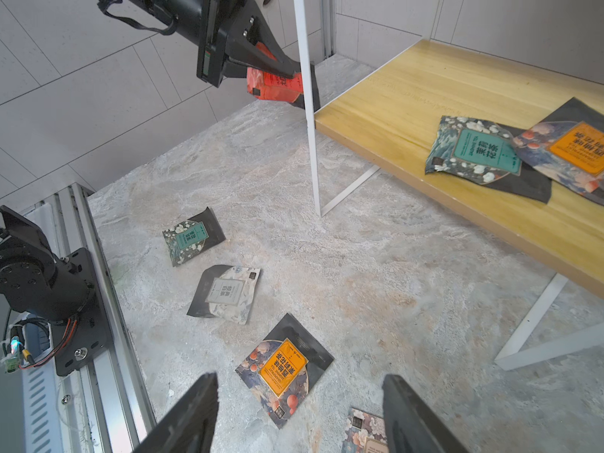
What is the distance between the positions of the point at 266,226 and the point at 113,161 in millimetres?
449

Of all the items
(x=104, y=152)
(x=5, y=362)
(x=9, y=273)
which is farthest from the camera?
(x=104, y=152)

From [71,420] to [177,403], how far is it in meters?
0.372

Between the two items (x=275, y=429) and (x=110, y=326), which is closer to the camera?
(x=275, y=429)

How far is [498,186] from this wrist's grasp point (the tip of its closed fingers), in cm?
20.2

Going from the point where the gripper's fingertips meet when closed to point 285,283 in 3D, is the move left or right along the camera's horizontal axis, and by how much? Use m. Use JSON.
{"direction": "left", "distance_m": 0.023}

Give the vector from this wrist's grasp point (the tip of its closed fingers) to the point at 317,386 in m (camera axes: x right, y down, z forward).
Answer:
(0.018, 0.115, 0.190)

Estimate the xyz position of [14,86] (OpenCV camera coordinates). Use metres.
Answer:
(-0.513, -0.234, 0.458)

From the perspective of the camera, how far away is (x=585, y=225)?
6.82 inches

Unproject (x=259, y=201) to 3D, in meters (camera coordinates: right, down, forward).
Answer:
(-0.078, -0.041, 0.464)

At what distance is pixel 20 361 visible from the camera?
320 millimetres

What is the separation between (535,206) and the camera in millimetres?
188

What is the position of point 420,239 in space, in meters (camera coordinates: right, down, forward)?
(0.173, 0.020, 0.371)

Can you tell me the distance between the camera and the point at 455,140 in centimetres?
22.7

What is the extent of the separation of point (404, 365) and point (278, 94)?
0.341 metres

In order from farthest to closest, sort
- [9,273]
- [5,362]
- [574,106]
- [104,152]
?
[104,152], [5,362], [9,273], [574,106]

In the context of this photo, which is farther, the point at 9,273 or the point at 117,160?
the point at 117,160

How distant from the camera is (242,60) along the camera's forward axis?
0.298 m

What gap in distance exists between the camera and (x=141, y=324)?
0.357 metres

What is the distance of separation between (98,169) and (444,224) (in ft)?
2.398

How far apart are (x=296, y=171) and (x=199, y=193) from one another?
19.2cm

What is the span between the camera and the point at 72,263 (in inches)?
16.59

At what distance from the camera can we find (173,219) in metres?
0.468

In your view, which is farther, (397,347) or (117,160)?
(117,160)

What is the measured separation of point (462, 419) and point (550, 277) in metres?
0.202

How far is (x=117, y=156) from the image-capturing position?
60.4 cm

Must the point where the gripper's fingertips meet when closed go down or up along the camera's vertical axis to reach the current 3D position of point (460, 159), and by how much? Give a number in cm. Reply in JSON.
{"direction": "up", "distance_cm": 10.7}
